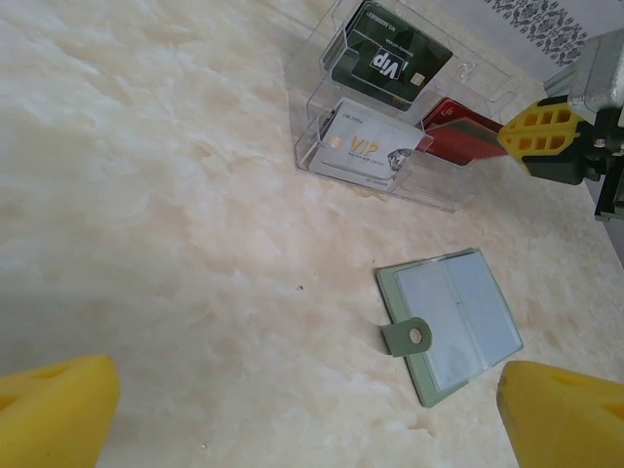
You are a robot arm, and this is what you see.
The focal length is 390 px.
In the left-right direction, the card holder at 453,321 is displaced from the claw by twelve centimetres to the right.
Along the tool axis, the card holder at 453,321 sits beyond the tool tip by nineteen centimetres.
